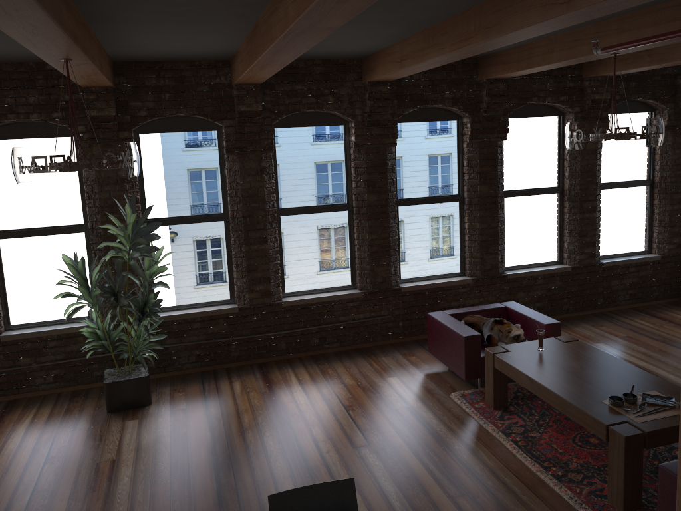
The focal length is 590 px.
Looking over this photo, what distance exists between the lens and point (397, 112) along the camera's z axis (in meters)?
6.85

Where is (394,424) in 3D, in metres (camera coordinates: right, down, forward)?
(0.48, 1.73, 5.19)

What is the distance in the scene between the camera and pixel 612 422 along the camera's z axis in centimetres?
392

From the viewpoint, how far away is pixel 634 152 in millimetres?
8113

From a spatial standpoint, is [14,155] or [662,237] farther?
[662,237]

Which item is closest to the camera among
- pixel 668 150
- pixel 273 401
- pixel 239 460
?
pixel 239 460

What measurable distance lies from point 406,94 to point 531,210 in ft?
7.78

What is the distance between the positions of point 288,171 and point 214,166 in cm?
84

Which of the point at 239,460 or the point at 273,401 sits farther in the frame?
the point at 273,401

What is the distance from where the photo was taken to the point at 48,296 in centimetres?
626

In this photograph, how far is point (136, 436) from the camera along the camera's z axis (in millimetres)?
5190

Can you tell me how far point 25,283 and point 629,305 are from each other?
299 inches

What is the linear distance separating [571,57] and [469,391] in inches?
130

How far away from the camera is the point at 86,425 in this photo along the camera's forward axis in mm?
5453

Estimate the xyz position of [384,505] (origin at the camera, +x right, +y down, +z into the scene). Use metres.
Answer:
(0.30, 1.91, 4.05)

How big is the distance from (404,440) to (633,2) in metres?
3.61

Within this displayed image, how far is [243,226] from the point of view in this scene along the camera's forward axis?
6.57 metres

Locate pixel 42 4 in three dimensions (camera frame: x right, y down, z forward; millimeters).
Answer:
(-1296, -970, 2560)

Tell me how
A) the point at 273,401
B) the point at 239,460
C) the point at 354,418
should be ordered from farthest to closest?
the point at 273,401 > the point at 354,418 > the point at 239,460

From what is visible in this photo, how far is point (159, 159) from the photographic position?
6416 millimetres

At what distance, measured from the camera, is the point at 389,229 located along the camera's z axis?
7.05 metres

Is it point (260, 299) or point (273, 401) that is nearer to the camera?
point (273, 401)

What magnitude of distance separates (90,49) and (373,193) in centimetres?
361
